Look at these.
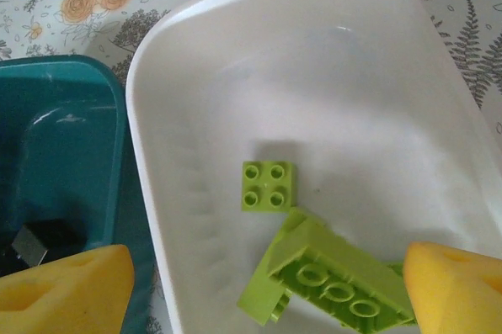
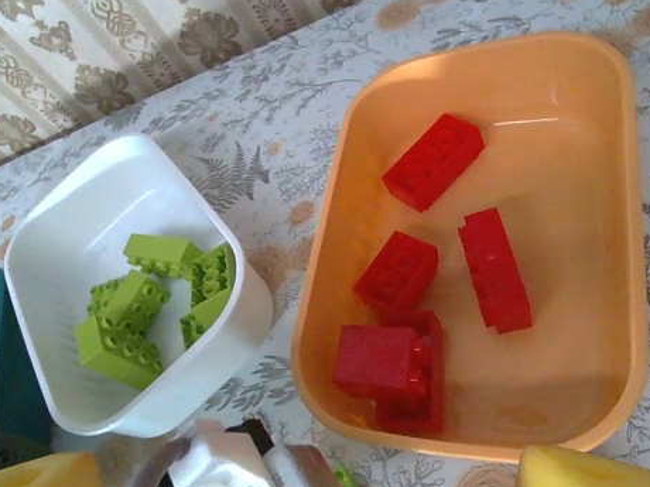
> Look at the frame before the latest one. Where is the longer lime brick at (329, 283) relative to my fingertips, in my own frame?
right: 1.2 inches, down: 2.1 inches, forward: 1.5 inches
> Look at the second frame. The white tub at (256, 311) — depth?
13.9 inches
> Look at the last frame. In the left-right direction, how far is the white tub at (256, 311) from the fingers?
left: 1.1 inches
